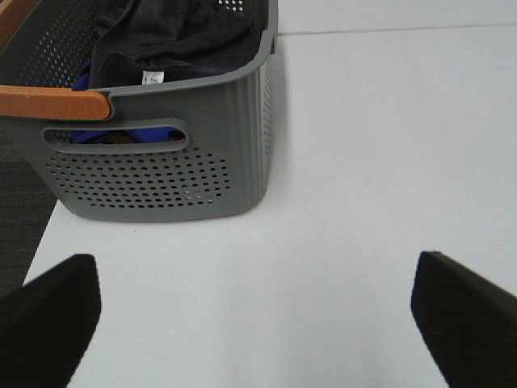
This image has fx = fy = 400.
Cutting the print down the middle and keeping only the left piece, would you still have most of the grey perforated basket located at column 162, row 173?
yes
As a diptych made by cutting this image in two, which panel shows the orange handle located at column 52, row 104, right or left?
left
